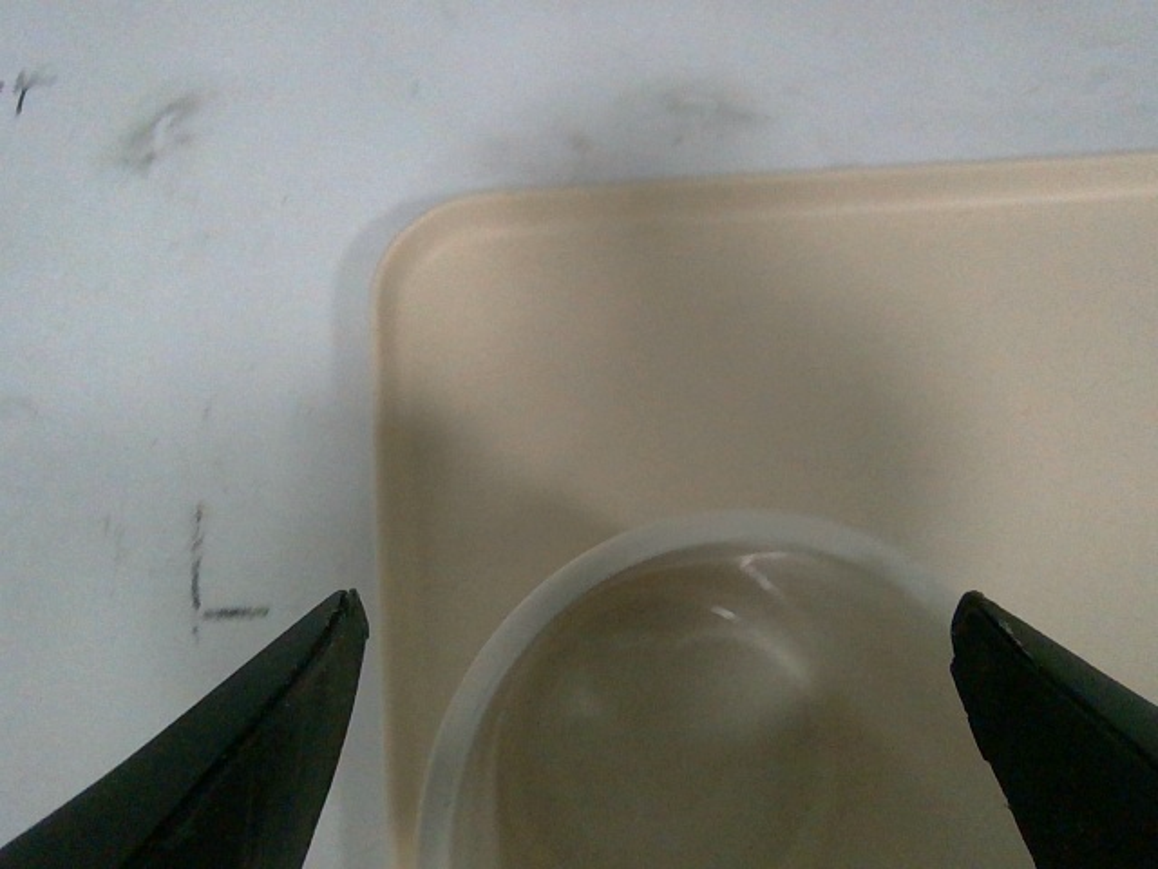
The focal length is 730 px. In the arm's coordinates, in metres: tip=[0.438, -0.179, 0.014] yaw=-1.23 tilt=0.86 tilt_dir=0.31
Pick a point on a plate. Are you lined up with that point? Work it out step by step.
Plate: pixel (724, 362)
Going straight down, the gripper lands at: (594, 639)
Error right in the picture ≈ 0.035 m
Error up in the picture ≈ 0.075 m
Picture right, in the arm's axes = (cos(yaw), sin(yaw)) = (cos(-1.23), sin(-1.23)) = (0.334, -0.942)
Picture up, in the arm's axes = (-sin(yaw), cos(yaw)) = (0.942, 0.334)
Move = error right × picture right + error up × picture up = 0.035 × (0.334, -0.942) + 0.075 × (0.942, 0.334) = (0.082, -0.008) m
New position = tip + move = (0.438, -0.179) + (0.082, -0.008) = (0.520, -0.187) m
Length of the move = √(0.082² + (-0.008)²) = 0.082 m
Lined up (within 0.02 m)? 0.082 ≥ 0.02, so no
